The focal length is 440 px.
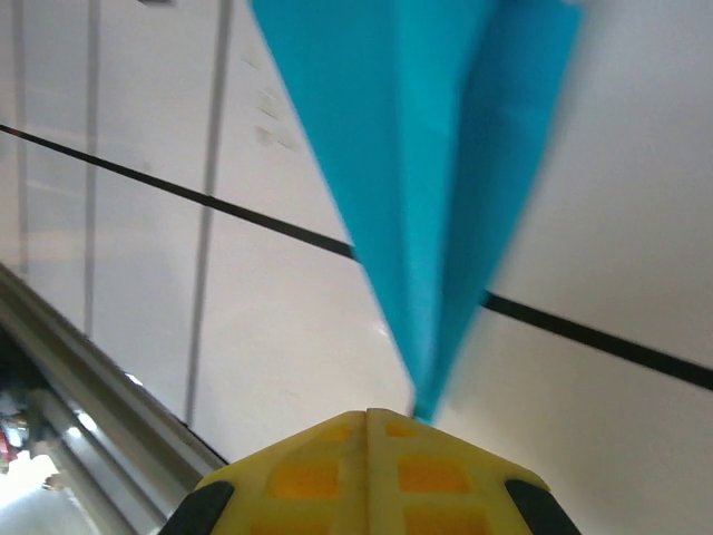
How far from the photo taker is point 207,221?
0.164 meters

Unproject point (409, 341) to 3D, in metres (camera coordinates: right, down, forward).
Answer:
(0.013, 0.017, 0.111)

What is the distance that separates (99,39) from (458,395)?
0.218 metres

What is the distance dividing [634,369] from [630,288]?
1.6 centimetres

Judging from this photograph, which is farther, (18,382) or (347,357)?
(18,382)

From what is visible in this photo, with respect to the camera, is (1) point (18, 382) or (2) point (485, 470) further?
(1) point (18, 382)

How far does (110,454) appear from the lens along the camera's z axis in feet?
0.792

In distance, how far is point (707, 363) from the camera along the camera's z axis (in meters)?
0.079

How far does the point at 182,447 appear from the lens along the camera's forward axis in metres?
0.192

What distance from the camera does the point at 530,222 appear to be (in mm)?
94

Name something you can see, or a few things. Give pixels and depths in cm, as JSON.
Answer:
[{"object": "paper", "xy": [412, 167], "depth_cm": 10.2}]

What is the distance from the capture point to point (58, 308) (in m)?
0.267

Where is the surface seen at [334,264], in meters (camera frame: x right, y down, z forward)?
(-0.006, -0.002, 0.129)

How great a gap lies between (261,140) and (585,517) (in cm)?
13.4

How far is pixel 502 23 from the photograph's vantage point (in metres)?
0.087

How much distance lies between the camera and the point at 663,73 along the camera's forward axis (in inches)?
3.06

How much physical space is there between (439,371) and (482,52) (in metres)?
0.072

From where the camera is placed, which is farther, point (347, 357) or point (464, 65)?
point (347, 357)
